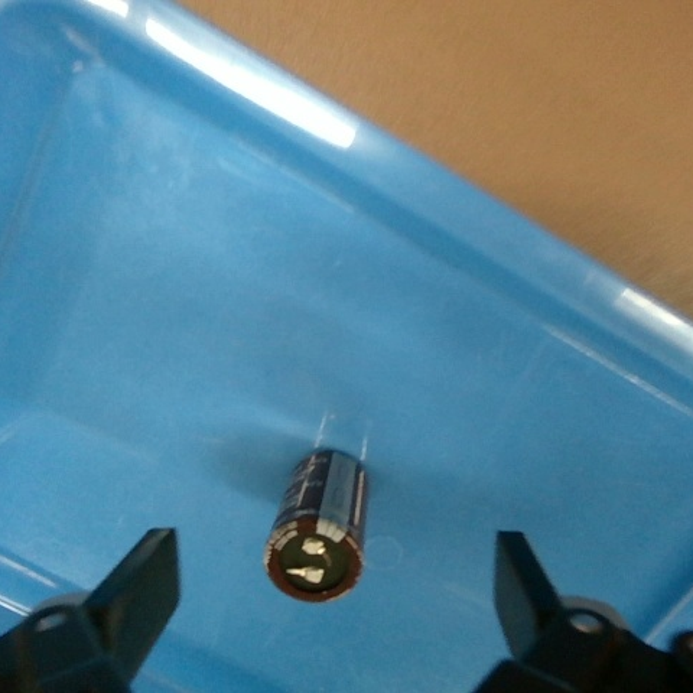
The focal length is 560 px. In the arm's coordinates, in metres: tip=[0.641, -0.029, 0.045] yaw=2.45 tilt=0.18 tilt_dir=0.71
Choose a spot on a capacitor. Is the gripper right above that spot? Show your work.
Capacitor: at (321, 523)
Going straight down, the gripper lands at: (337, 555)
Gap right in the image ≈ -0.005 m
Gap up in the image ≈ 0.010 m
Image right, in the arm's axes = (cos(yaw), sin(yaw)) = (cos(2.45), sin(2.45)) = (-0.770, 0.638)
Image up, in the arm's axes = (-sin(yaw), cos(yaw)) = (-0.638, -0.770)
Move = gap right × image right + gap up × image up = -0.005 × (-0.770, 0.638) + 0.010 × (-0.638, -0.770) = (-0.003, -0.011) m
Goal = tip + move = (0.641, -0.029) + (-0.003, -0.011) = (0.638, -0.040) m
Distance to move = √((-0.003)² + (-0.011)²) = 0.011 m
Lined up (within 0.02 m)? 0.011 < 0.02, so yes
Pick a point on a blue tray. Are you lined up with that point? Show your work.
Blue tray: at (165, 289)
Going straight down, the gripper lands at: (337, 555)
Gap right in the image ≈ -0.061 m
Gap up in the image ≈ 0.075 m
Image right, in the arm's axes = (cos(yaw), sin(yaw)) = (cos(2.45), sin(2.45)) = (-0.770, 0.638)
Image up, in the arm's axes = (-sin(yaw), cos(yaw)) = (-0.638, -0.770)
Move = gap right × image right + gap up × image up = -0.061 × (-0.770, 0.638) + 0.075 × (-0.638, -0.770) = (-0.001, -0.097) m
Goal = tip + move = (0.641, -0.029) + (-0.001, -0.097) = (0.640, -0.126) m
Distance to move = √((-0.001)² + (-0.097)²) = 0.097 m
Lined up (within 0.02 m)? 0.097 ≥ 0.02, so no
